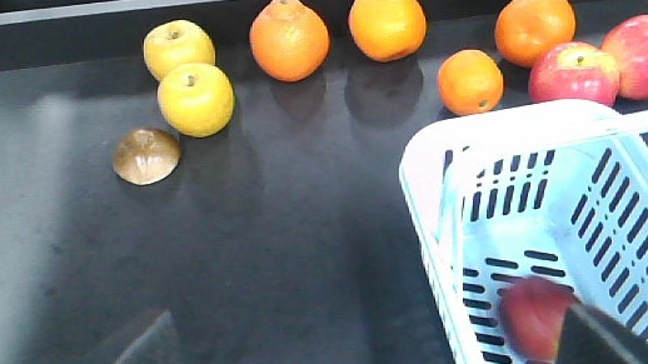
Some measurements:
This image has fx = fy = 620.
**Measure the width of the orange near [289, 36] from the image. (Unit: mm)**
90

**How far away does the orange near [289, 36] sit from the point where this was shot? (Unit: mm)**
713

